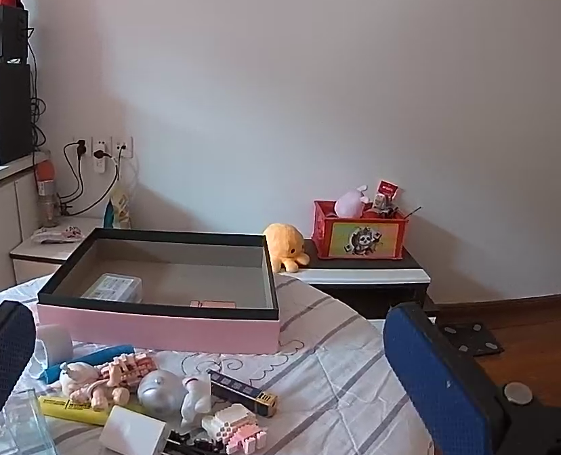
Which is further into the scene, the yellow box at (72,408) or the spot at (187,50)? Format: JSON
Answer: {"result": "spot at (187,50)"}
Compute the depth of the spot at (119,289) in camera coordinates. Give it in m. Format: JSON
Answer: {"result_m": 0.49}
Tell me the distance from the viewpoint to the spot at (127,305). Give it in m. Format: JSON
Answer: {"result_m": 0.42}
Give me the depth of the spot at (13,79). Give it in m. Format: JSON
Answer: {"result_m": 1.18}
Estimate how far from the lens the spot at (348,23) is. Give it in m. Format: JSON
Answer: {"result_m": 1.44}
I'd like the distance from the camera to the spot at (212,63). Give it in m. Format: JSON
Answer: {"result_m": 1.43}
